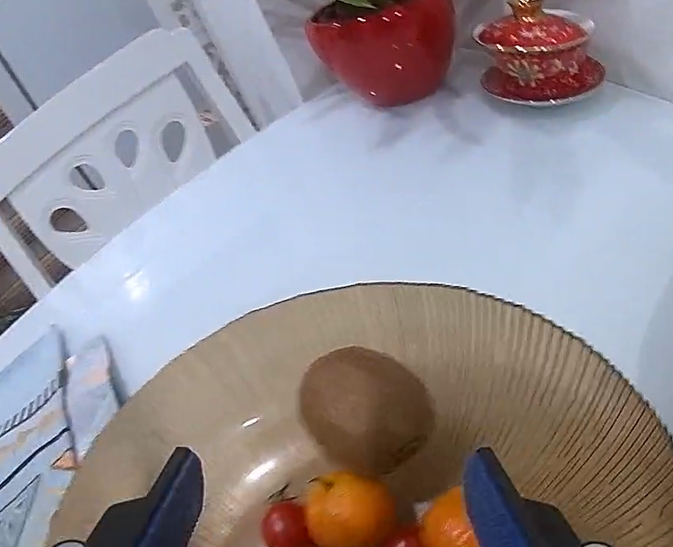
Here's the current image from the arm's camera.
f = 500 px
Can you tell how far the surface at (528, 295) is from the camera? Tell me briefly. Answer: Somewhere near 288 mm.
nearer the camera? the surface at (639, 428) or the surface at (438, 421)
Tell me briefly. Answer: Pretty sure it's the surface at (639, 428).
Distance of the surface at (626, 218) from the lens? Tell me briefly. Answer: 302 mm or so.
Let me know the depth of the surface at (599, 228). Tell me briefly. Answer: I'd estimate 306 mm.
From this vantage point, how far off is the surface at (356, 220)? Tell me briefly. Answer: 398 mm or so.
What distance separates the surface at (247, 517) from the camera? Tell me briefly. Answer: The camera is 237 mm from the surface at (247, 517).
